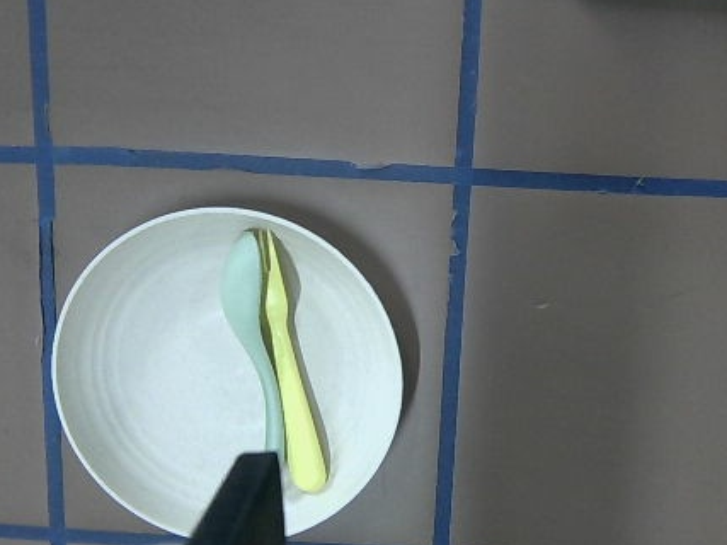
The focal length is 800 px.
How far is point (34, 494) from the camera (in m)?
0.498
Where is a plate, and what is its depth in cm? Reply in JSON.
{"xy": [142, 382], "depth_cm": 48.0}
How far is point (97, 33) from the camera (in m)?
0.443
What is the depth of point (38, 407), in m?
0.488
